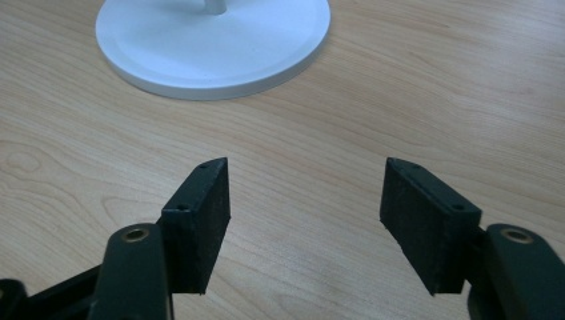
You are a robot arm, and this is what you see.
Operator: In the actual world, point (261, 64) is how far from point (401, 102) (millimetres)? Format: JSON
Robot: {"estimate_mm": 111}
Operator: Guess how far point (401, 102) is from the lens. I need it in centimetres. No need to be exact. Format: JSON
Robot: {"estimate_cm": 22}
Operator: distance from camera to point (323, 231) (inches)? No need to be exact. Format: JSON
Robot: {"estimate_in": 6}
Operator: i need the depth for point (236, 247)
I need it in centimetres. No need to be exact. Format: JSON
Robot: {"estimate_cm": 16}
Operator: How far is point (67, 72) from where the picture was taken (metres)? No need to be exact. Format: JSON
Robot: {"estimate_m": 0.23}
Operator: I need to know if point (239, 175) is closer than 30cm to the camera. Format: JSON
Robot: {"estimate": true}
